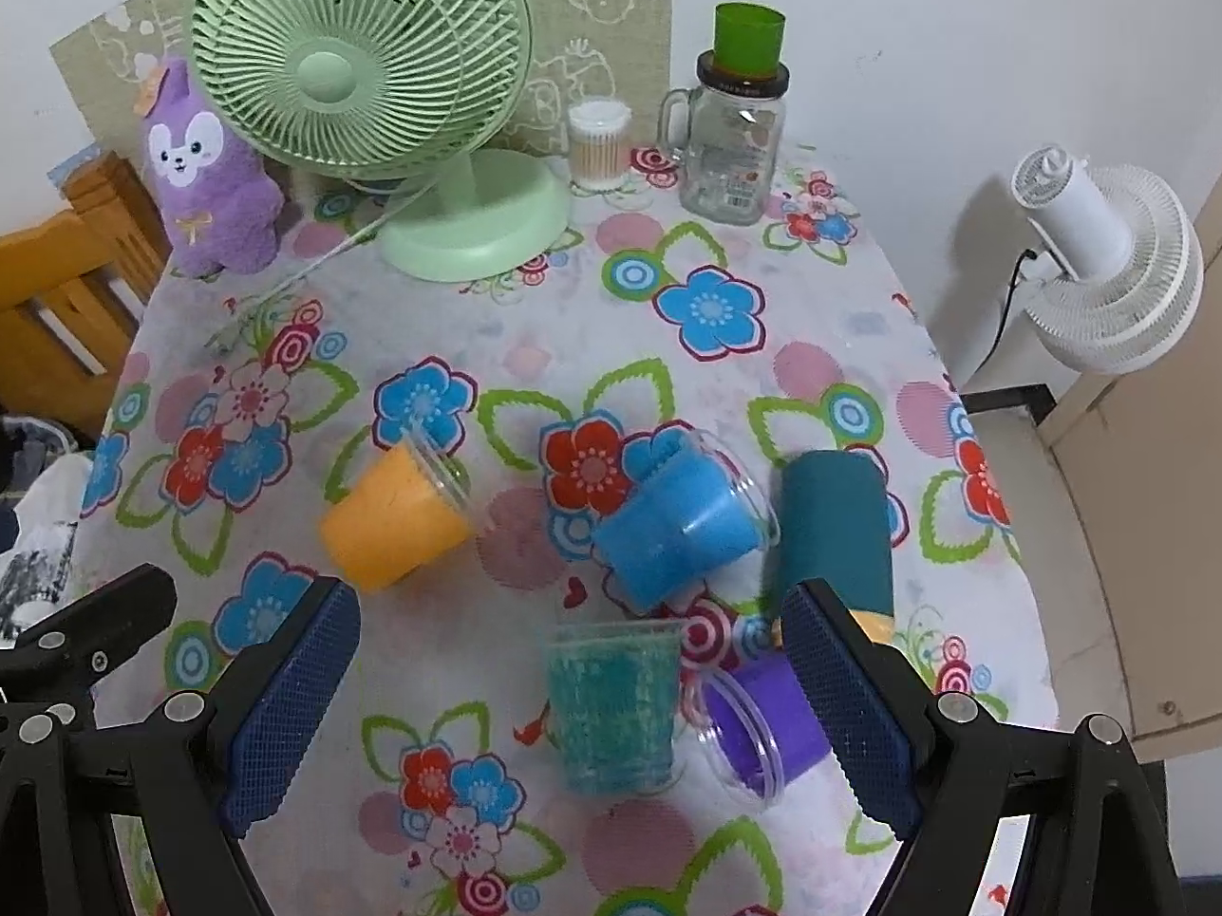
[request] If you stood in front of the camera looking at it, would the purple plush rabbit be on your left?
[reply] no
[request] To carry the purple plush rabbit over to the purple cup at pixel (755, 721), should the arm head toward the left side of the frame?
[reply] no
[request] A mislabeled point sits on the orange cup at pixel (402, 515) although it was supposed to mark the green lid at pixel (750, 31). Is the mistake an offset to the left or right?
[reply] left
[request] If the robot was trying to centre the green desk fan, did its aim overshoot to the left?
[reply] no
[request] Would the test x < width / 2 evaluate to true for the green desk fan?
[reply] yes
[request] Zoomed in at the top of this image and scrolling down, which of the blue cup at pixel (697, 515) or the green lid comes into view first?
[reply] the green lid
